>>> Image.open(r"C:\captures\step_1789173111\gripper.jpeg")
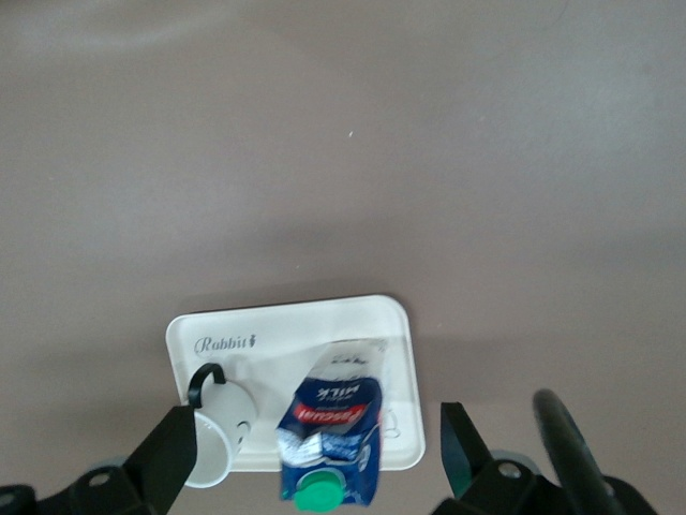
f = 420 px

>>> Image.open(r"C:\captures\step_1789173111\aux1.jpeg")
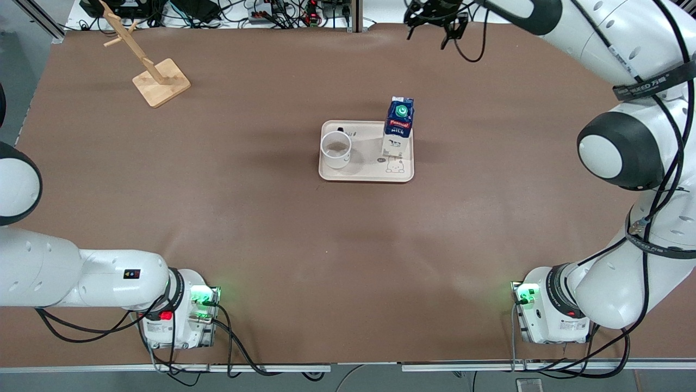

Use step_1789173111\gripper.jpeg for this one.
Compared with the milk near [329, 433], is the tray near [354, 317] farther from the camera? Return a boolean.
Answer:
true
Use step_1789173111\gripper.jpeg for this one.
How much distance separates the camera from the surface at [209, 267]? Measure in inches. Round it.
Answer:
20 in
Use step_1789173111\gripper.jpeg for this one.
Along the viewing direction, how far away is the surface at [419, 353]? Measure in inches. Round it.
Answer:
19 in
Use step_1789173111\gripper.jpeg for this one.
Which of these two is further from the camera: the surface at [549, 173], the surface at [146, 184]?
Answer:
the surface at [146, 184]
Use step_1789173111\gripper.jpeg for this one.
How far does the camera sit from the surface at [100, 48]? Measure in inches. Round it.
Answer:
19 in
